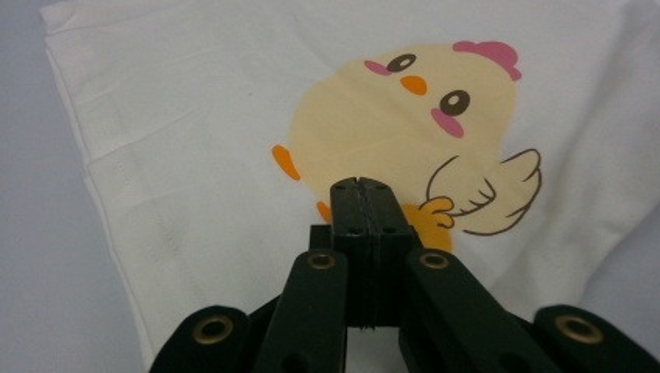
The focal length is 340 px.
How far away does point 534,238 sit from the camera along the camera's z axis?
3.88 inches

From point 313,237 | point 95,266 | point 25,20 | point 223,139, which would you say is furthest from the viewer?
point 25,20

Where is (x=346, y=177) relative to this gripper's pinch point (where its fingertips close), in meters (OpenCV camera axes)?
(-0.003, -0.009, 0.004)

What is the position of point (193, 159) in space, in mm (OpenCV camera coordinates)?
(-53, -10, 131)

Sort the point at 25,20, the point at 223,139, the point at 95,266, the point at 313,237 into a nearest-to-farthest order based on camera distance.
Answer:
the point at 313,237, the point at 95,266, the point at 223,139, the point at 25,20

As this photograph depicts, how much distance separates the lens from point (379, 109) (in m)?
0.134

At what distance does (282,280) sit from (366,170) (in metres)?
0.048

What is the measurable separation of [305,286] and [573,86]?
0.430ft

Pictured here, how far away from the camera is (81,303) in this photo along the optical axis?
0.344 feet

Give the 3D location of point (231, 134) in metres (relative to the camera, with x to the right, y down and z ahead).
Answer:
(-0.039, -0.021, 0.136)

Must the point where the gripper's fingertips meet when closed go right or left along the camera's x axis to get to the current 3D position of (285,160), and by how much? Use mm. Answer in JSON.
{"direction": "left", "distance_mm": 25}

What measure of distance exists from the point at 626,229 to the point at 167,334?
0.133 m

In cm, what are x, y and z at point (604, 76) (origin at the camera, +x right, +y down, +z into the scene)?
(10.3, -4.1, 12.6)

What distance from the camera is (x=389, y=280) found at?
0.075 m

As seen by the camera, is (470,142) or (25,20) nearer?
(470,142)

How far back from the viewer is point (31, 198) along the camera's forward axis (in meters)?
0.128

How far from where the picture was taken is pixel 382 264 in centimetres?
7.4

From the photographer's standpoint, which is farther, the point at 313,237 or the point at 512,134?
the point at 512,134

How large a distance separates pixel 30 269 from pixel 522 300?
0.485 feet

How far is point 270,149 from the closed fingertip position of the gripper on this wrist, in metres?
0.041

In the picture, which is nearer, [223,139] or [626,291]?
[626,291]

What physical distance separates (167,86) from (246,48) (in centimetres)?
4.1

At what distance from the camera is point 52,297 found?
107 mm

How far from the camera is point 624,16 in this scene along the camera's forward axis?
144 mm

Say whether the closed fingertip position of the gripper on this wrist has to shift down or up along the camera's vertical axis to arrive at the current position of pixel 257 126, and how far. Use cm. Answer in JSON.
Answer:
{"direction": "up", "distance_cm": 3.1}

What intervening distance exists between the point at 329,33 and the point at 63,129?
0.128 metres

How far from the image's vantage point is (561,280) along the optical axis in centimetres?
7.6
